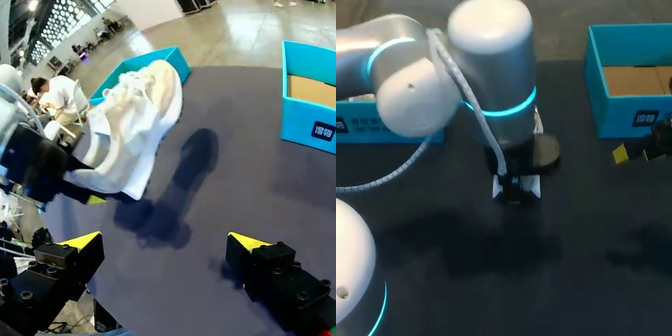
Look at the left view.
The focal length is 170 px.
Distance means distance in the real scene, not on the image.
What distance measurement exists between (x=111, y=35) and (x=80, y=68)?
2.035 metres

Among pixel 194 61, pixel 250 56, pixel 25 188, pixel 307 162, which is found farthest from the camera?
pixel 194 61

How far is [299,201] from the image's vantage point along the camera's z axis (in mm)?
291

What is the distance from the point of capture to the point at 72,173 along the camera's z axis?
0.725 feet

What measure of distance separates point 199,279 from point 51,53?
329.11 inches

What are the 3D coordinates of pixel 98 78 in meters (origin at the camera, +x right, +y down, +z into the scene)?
(-1.700, -2.235, 3.608)

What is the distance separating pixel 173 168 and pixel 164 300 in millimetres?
358

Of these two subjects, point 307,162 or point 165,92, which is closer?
point 165,92

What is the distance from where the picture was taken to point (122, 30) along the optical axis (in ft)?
18.959

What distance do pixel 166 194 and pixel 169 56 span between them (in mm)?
496

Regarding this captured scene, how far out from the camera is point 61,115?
1989 mm

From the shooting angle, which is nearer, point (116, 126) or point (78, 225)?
point (116, 126)

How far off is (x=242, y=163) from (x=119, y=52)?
5.260 m

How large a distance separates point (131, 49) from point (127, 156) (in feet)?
15.815

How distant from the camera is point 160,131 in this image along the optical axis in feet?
0.939

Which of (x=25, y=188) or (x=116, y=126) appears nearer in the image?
(x=25, y=188)

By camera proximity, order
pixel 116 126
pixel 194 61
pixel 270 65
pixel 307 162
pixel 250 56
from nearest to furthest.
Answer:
pixel 116 126 < pixel 307 162 < pixel 270 65 < pixel 250 56 < pixel 194 61

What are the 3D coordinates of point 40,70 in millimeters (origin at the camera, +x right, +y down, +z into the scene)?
(-5308, -4137, 4882)

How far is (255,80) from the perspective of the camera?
0.492m

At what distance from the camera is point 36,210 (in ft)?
8.614

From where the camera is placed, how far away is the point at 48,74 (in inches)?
205.06

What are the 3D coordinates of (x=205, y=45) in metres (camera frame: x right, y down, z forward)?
(0.645, -2.067, 2.320)

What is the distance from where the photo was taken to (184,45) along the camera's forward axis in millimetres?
2614
